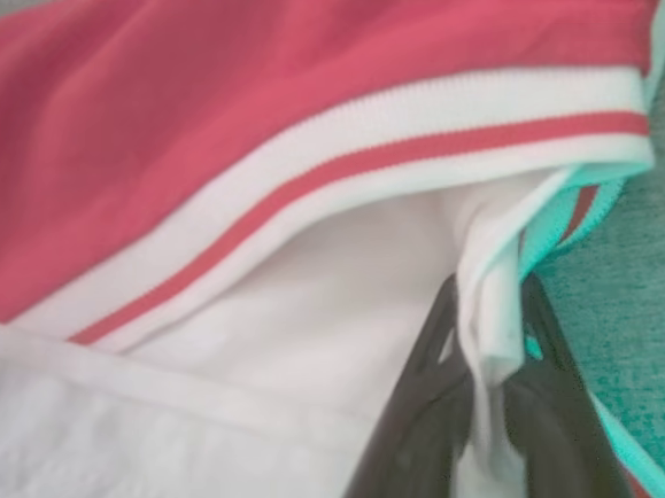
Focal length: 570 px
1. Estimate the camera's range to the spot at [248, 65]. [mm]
104 mm
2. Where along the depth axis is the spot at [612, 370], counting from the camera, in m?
0.089 m
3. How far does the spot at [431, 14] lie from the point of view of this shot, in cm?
8.9 cm
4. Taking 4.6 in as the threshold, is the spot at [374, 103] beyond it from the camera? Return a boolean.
False
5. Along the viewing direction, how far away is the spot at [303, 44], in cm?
9.7 cm
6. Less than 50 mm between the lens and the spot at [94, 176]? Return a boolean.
False
